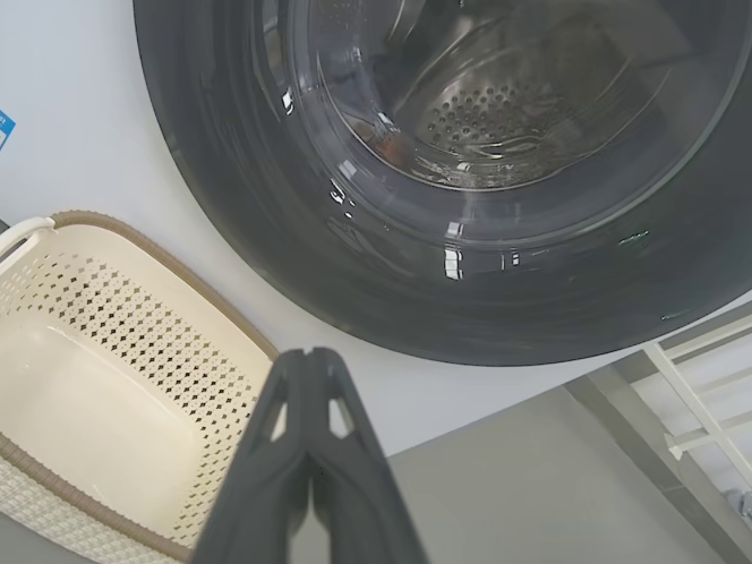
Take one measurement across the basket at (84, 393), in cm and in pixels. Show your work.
Real size ≈ 23.2 cm
Opposite edges: (16, 520), (163, 251)
Size in pixels = √((163 - 16)² + (520 - 251)²) = 307 px
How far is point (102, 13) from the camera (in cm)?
38.0
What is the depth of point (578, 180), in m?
0.396
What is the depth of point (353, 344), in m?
0.529
